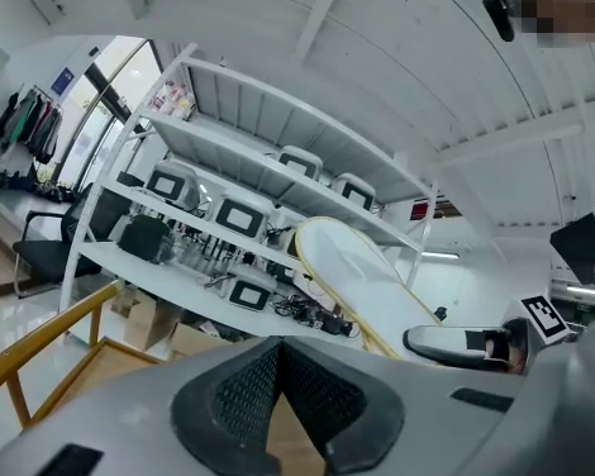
The front-to-back separation from the spot at pixel (189,190) back to the spot at pixel (339,142) is 207 mm.
The spot at pixel (131,242) appears at a camera distance of 922 mm.
Measured from the camera, the closer of the spot at pixel (148,342) and the spot at pixel (455,257) is the spot at pixel (148,342).
